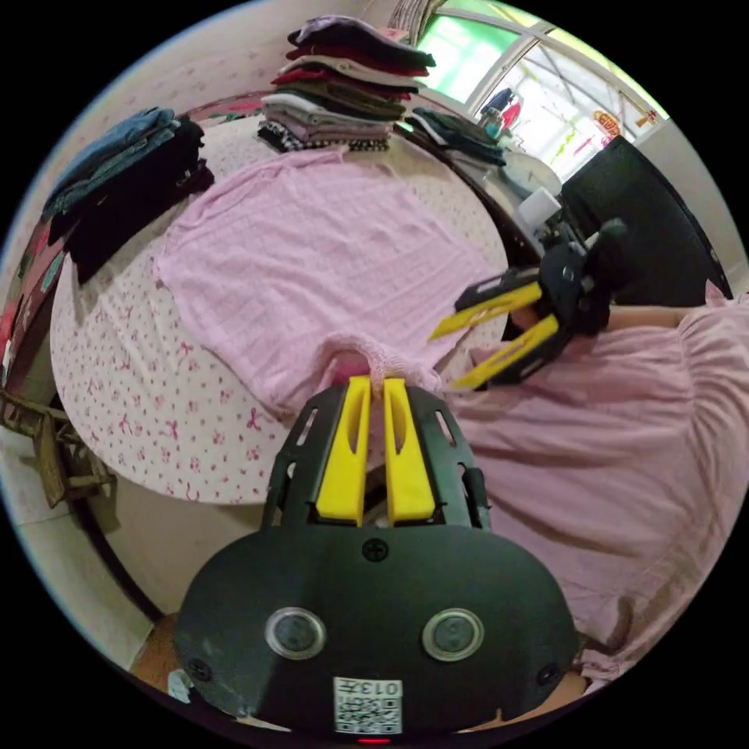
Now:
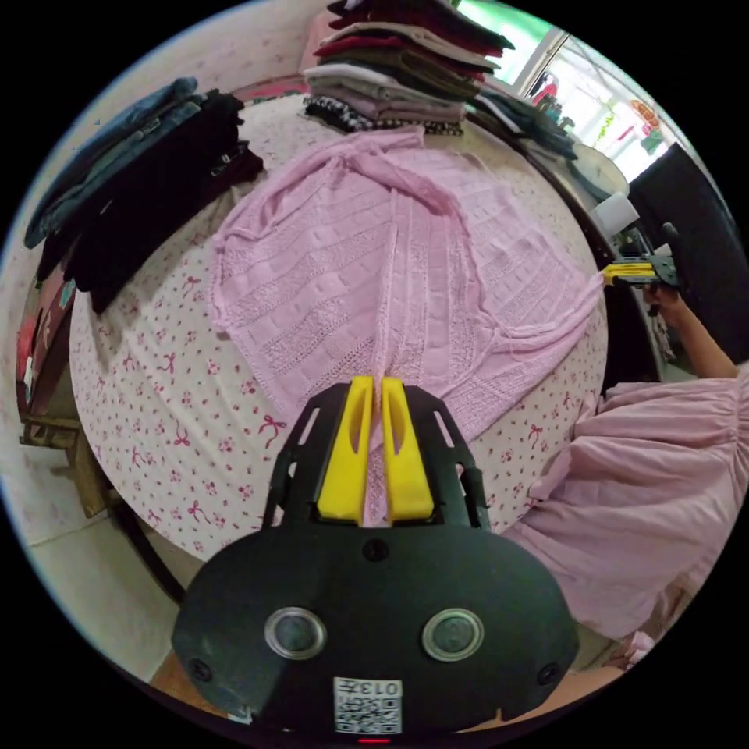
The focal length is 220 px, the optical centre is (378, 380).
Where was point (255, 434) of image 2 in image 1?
[170, 355]
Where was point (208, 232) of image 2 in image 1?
[167, 226]
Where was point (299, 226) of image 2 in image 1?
[225, 221]
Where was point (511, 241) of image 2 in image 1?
[394, 225]
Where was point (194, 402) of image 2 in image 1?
[136, 337]
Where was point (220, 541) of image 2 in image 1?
[133, 450]
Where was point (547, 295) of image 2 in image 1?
[425, 263]
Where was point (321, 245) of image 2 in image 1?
[237, 233]
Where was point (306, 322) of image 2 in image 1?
[216, 281]
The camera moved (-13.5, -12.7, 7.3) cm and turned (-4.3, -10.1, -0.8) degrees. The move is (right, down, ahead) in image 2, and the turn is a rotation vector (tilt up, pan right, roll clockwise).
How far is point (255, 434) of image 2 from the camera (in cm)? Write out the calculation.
Match in image 1: (170, 355)
Lens distortion: too large to triangulate
Depth ≈ 23.0 cm
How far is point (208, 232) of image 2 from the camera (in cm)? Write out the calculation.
Match in image 1: (167, 226)
Lens distortion: too large to triangulate
Depth ≈ 24.9 cm
